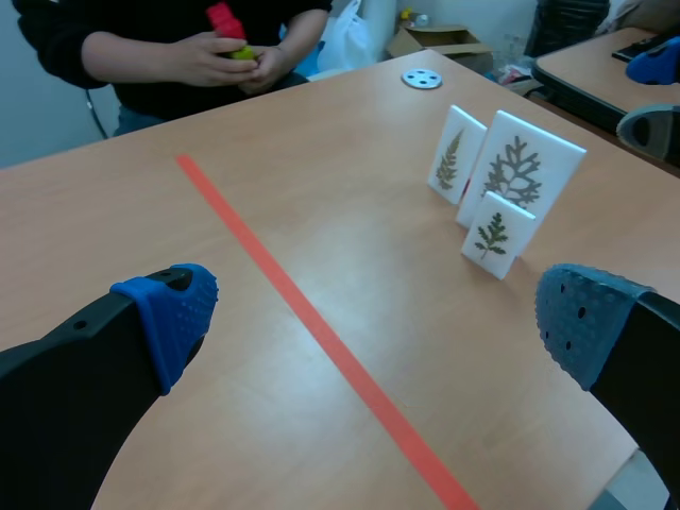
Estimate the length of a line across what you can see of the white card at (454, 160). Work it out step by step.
True span ≈ 11.1 cm
Edges: (442, 196), (469, 116)
Span in the image = √((469 - 442)² + (196 - 116)²) = 84 px
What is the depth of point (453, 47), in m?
1.987
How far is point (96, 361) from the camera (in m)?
0.074
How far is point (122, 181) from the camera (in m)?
0.540
